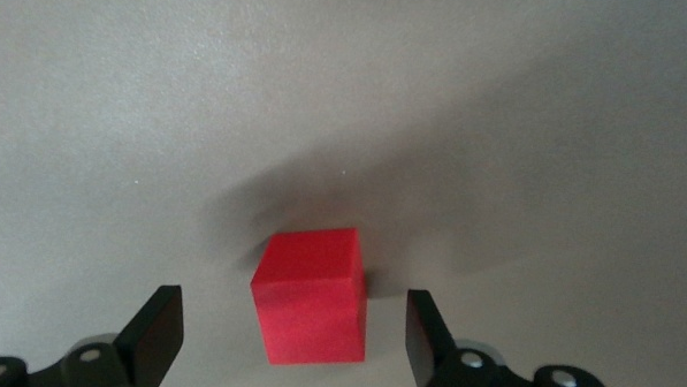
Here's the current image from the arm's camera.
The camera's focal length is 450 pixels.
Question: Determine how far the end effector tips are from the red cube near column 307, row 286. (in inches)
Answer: 0.7 in

